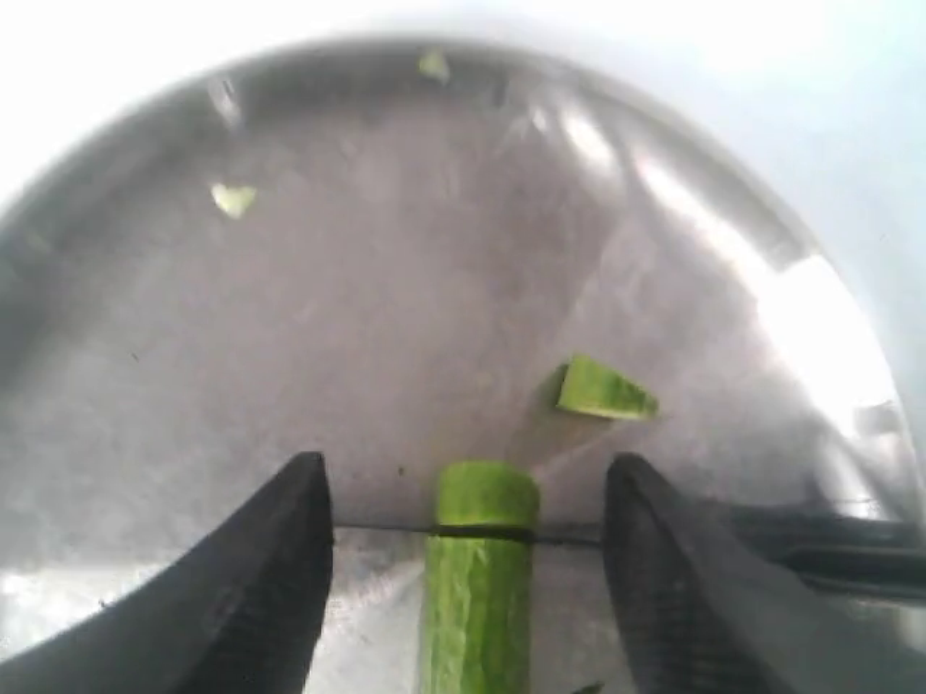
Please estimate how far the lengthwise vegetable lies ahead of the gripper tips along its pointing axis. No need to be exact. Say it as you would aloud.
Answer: Three centimetres.
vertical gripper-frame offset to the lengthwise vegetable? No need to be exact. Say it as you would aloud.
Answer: Four centimetres down.
